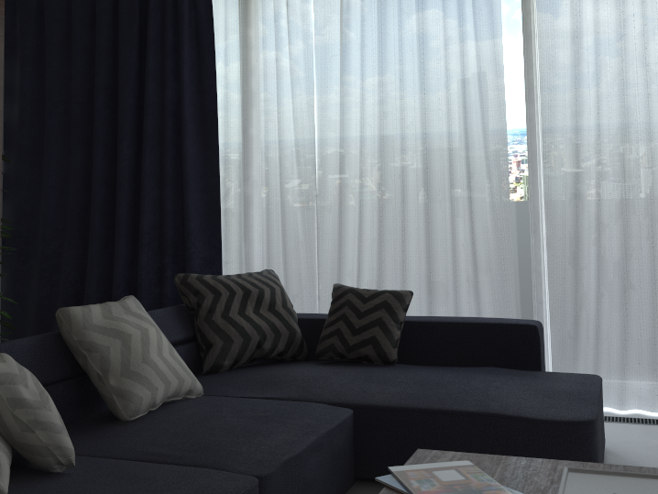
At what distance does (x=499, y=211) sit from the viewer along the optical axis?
4353 mm

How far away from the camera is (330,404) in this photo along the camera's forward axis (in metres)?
3.13

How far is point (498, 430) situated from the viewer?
2.92 meters

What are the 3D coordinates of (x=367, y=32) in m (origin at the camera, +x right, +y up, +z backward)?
(0.23, 1.24, -4.58)

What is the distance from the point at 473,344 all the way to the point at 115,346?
167cm

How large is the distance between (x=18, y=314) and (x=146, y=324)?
269 cm

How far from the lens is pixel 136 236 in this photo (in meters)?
5.11

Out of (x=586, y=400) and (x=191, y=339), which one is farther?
(x=191, y=339)

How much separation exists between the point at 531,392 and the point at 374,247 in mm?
1629

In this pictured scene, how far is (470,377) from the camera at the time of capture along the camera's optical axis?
3417mm

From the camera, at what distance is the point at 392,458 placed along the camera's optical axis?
305cm

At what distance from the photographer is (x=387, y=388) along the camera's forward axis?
10.6ft

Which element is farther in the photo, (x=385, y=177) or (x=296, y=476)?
(x=385, y=177)

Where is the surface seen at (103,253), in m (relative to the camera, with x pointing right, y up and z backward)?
(-1.42, -0.04, -5.15)

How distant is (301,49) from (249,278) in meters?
1.55

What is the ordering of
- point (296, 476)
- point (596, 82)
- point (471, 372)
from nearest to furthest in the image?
point (296, 476), point (471, 372), point (596, 82)

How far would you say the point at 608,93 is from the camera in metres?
4.13

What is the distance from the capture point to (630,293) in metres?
4.08

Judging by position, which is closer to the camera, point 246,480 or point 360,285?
point 246,480

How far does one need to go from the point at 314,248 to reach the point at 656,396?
1942mm

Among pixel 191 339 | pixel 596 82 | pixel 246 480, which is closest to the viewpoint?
pixel 246 480

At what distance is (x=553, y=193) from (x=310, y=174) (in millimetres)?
1384

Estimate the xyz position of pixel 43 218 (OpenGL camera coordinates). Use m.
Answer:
(-1.84, 0.19, -5.25)
